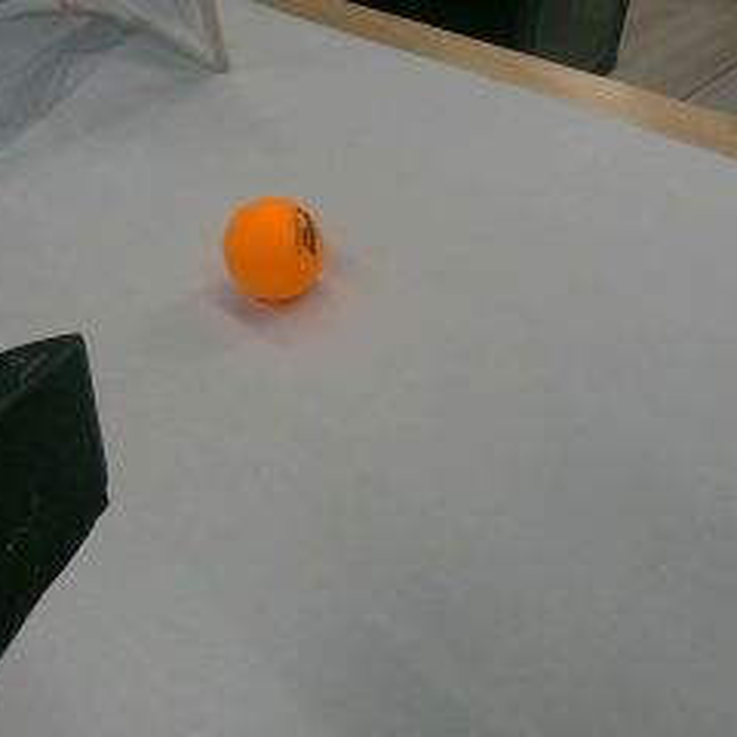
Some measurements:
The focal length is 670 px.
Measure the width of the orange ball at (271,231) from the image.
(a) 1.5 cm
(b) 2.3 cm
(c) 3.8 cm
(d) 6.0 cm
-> c
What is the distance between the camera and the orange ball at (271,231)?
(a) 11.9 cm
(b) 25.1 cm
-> b
